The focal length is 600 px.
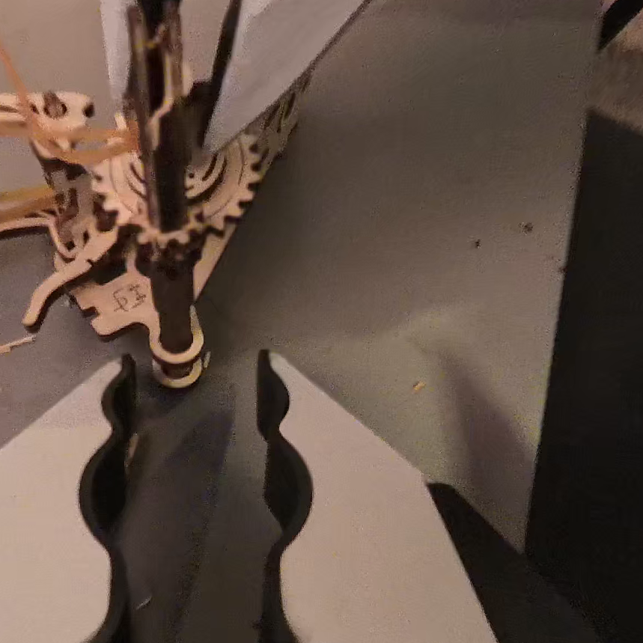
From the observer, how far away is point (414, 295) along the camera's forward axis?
189mm

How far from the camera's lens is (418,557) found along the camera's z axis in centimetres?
8.1

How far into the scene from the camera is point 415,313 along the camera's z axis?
187mm

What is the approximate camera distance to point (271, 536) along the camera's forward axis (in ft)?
0.49

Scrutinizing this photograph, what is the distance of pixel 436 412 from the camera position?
178 mm
